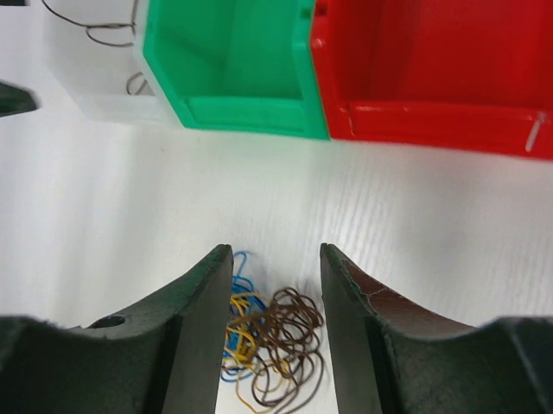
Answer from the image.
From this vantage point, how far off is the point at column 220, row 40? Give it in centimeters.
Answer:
around 29.5 cm
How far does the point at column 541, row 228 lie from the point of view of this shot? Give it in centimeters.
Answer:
around 20.5 cm
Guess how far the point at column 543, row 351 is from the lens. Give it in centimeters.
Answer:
around 3.2 cm
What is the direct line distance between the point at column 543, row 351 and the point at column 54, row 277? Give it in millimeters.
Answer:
around 483 mm
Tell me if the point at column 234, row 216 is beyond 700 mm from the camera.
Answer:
no
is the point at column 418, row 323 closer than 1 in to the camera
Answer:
no
